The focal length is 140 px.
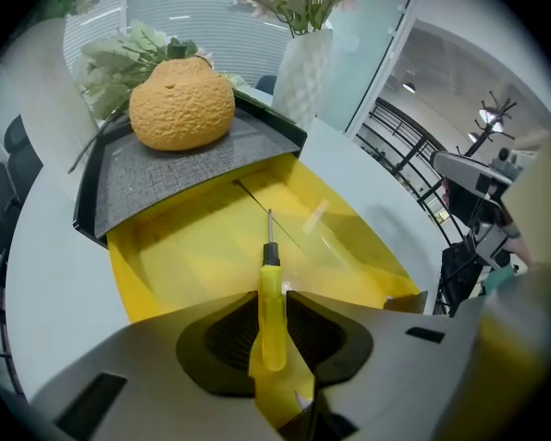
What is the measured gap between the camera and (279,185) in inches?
7.18

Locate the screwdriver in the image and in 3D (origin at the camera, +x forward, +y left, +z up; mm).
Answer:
[271, 299], at (105, 3, -65)

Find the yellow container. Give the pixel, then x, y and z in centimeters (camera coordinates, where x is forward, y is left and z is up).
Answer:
(189, 252), at (11.6, 8.0, -3.0)

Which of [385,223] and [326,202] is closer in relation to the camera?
[326,202]

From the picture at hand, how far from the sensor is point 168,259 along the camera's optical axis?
0.107m

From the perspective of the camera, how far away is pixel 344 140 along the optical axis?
358mm

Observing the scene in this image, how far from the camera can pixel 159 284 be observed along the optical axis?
0.309 ft

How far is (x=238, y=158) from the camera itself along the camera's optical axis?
4.46 inches

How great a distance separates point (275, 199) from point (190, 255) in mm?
111

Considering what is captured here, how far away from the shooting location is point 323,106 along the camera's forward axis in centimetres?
144.2

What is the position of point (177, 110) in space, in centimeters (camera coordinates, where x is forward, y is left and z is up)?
(6.9, 6.6, 7.6)

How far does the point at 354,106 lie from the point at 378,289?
1980 millimetres

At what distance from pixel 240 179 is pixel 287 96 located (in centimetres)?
13.3

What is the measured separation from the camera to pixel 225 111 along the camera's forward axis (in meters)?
0.094

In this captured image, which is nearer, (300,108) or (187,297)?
(187,297)

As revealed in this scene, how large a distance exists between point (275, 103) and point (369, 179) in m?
0.241

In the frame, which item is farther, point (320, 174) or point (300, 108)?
point (320, 174)

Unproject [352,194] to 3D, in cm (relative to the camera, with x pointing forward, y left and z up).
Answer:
(22.3, -13.4, 4.5)

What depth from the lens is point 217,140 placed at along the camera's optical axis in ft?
0.391
